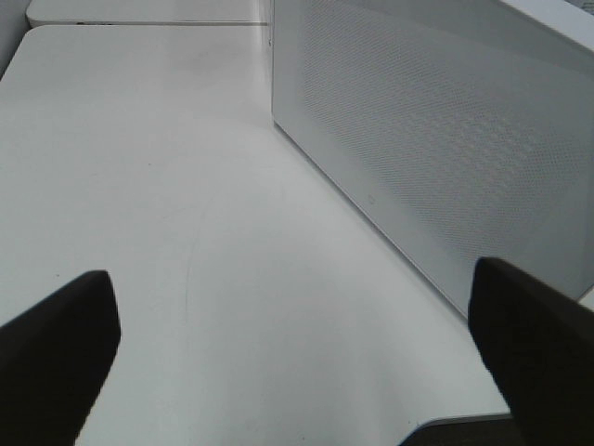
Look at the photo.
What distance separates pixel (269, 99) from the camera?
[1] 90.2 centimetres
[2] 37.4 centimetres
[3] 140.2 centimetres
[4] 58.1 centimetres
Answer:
4
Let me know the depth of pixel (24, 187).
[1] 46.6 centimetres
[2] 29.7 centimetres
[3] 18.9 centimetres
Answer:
1
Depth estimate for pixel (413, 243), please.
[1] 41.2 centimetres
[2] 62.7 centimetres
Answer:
1
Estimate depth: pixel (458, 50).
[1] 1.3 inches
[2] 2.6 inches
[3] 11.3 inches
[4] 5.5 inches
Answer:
3
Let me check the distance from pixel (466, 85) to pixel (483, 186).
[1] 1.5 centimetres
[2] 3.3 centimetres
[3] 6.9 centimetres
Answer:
3
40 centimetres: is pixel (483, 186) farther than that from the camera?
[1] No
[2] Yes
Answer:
1
